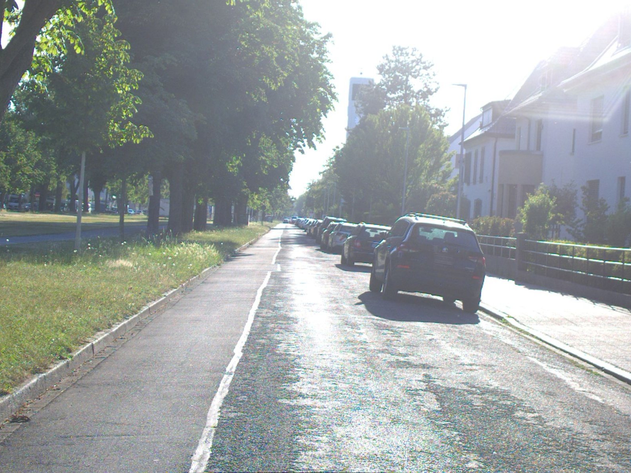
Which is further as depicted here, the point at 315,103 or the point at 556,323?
the point at 315,103

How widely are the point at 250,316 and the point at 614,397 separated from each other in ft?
28.4

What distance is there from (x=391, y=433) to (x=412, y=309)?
47.3 ft

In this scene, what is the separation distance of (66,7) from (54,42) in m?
3.61

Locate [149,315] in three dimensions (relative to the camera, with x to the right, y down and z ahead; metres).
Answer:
(-2.45, 1.15, 19.94)

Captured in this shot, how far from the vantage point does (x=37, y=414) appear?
36.1ft

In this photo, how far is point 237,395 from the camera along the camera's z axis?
469 inches

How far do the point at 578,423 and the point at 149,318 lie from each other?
9.43 metres

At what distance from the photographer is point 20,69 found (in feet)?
75.2

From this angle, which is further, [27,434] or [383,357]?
[383,357]

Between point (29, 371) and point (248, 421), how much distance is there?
2.56m

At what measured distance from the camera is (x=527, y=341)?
20785mm

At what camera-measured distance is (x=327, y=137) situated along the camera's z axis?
7021cm

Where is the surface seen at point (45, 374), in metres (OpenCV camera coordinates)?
(-2.43, 1.24, 12.15)

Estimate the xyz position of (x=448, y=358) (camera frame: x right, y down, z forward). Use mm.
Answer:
(1567, 1426, 15962)

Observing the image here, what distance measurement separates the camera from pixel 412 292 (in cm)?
2542

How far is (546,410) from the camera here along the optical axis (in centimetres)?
1192

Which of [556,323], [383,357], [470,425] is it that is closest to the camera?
[470,425]

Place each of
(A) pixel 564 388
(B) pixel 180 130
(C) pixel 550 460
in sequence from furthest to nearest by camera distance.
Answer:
(B) pixel 180 130
(A) pixel 564 388
(C) pixel 550 460

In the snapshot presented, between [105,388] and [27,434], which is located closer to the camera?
[27,434]

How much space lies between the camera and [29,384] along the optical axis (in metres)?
11.4

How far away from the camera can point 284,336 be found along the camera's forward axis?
709 inches

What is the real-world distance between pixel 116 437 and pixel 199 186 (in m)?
57.8
